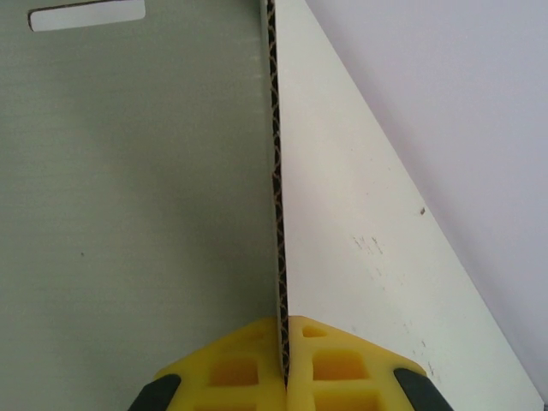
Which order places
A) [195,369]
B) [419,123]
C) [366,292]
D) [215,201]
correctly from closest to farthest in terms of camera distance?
[195,369]
[215,201]
[366,292]
[419,123]

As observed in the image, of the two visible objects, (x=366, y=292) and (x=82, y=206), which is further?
(x=366, y=292)

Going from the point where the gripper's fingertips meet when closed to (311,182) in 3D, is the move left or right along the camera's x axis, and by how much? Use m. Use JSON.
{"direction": "right", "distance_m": 0.034}

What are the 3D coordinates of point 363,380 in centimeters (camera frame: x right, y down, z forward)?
(1.6, 3.2, 6.1)

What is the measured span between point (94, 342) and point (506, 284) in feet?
1.695

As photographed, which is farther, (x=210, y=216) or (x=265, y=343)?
(x=210, y=216)

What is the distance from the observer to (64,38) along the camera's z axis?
0.365ft

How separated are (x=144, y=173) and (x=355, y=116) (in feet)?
1.143

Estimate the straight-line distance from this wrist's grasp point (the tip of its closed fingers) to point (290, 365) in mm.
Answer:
27

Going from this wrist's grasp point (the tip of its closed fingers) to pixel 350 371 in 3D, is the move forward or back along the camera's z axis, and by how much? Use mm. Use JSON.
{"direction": "back", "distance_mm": 21}

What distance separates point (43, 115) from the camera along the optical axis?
0.114 m

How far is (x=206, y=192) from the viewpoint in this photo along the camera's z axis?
0.357ft

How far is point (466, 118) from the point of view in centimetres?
37.1

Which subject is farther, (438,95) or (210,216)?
(438,95)

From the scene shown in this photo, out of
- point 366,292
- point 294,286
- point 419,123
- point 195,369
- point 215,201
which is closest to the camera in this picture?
point 195,369

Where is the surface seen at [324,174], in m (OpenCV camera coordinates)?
(0.049, -0.031, 0.342)

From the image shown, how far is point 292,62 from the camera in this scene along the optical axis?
369mm

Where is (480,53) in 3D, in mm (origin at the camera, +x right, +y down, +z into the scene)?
(201, -148, 324)

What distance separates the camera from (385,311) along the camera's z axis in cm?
33.6

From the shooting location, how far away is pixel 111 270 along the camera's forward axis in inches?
4.48

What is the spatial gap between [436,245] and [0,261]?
0.445 meters

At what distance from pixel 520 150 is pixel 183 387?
1.373 ft

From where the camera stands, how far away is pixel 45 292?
0.119m

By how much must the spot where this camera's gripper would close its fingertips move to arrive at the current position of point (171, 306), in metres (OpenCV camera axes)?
(-0.036, -0.002, 0.018)

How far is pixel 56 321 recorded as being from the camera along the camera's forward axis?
0.391ft

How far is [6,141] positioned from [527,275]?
542 millimetres

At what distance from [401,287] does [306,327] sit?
12.30 inches
